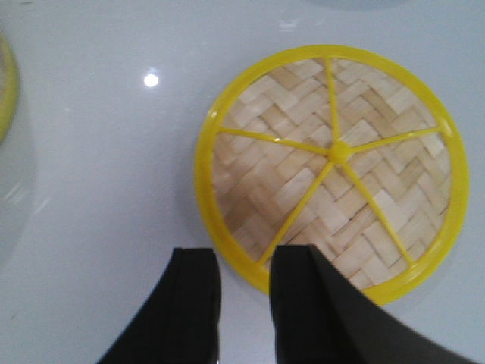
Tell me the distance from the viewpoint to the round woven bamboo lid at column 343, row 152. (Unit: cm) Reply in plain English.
About 28.4 cm from the camera.

